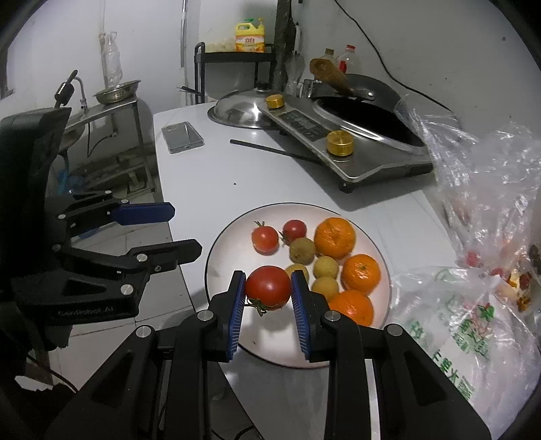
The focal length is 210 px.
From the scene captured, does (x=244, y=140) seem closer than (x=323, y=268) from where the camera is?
No

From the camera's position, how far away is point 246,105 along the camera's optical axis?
529 millimetres

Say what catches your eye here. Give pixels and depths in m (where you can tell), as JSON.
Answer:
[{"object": "white plate", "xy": [233, 267]}, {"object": "larger red tomato", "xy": [269, 286], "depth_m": 0.111}]

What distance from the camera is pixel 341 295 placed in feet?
0.506

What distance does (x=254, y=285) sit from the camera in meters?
0.113

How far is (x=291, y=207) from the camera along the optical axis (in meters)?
0.240

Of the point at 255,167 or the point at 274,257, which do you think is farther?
the point at 255,167

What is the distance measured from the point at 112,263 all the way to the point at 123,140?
163.7cm

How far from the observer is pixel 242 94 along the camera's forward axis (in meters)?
0.541

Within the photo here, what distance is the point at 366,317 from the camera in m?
0.138

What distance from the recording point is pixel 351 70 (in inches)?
21.54

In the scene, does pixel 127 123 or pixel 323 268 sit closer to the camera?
pixel 323 268

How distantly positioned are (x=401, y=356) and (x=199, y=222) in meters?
0.247

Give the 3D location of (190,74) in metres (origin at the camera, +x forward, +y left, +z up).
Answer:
(1.042, 0.500, 0.953)

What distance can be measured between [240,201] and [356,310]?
20.6 centimetres

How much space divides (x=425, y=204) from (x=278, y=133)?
370mm

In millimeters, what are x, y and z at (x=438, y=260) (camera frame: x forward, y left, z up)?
(234, -260, -60)

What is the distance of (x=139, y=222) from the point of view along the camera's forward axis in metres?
0.162
